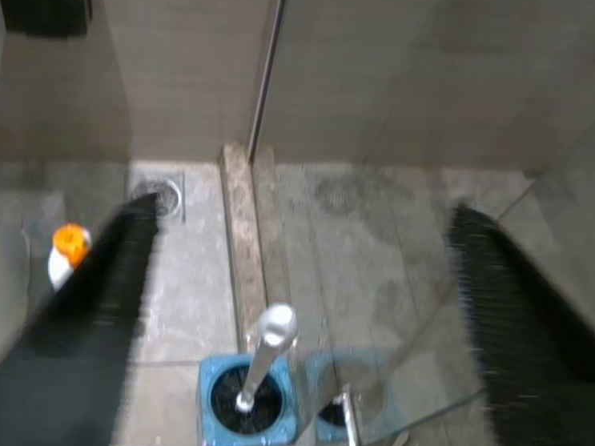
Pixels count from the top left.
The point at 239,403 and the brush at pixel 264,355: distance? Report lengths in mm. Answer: Roughly 223 mm.
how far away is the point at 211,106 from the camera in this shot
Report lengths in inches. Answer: Roughly 31.8 in.
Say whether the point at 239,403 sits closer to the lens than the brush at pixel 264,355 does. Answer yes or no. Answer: No.
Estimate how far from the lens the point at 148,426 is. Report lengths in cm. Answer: Roughly 66.9 cm.
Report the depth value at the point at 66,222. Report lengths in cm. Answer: Roughly 80.7 cm.
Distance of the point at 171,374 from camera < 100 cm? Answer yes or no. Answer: Yes.
